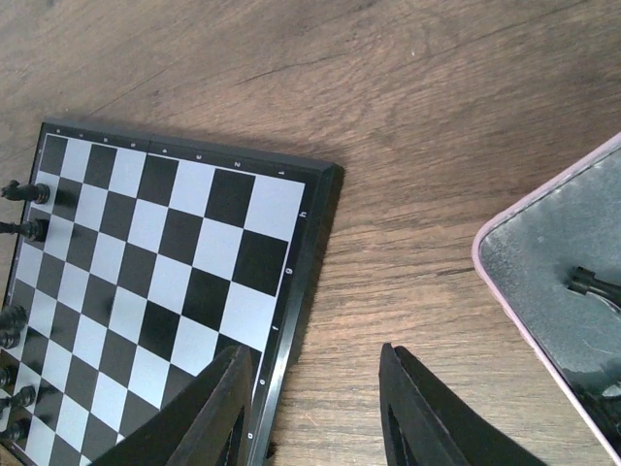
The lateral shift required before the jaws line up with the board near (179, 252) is 8.6 centimetres left.
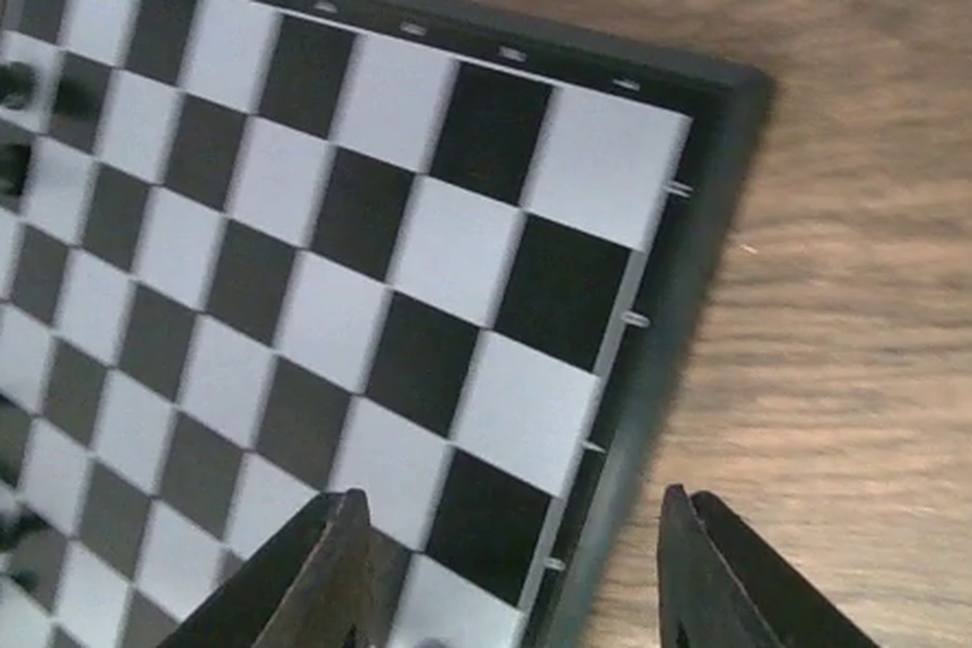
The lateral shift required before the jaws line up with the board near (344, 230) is 4.7 centimetres left.
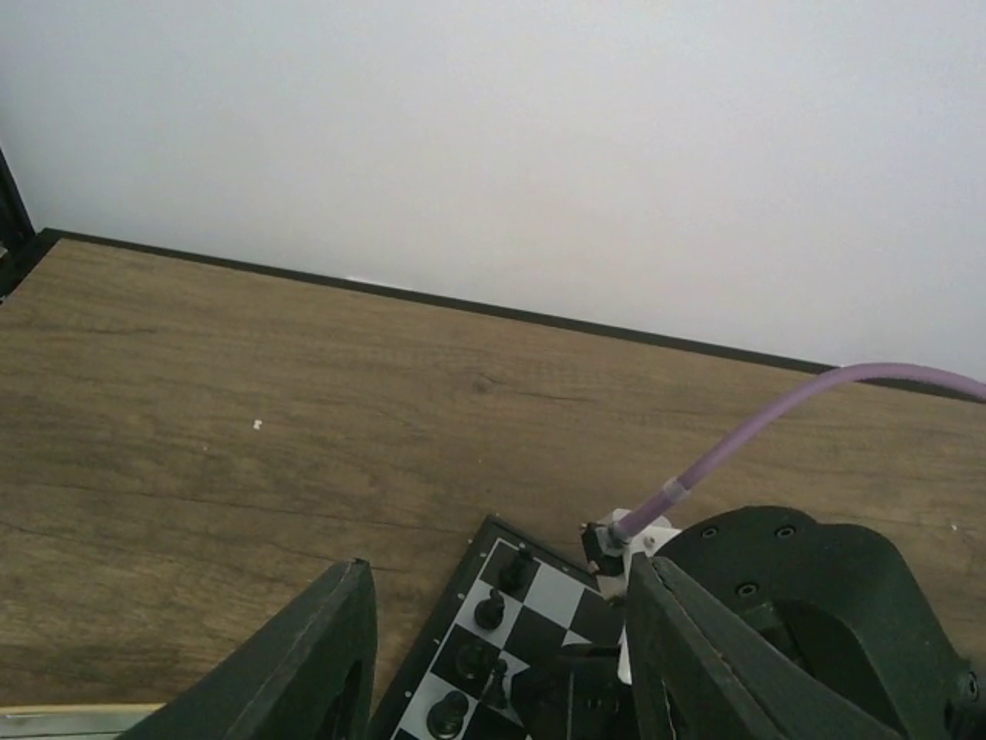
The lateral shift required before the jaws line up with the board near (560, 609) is 3.7 centimetres right.
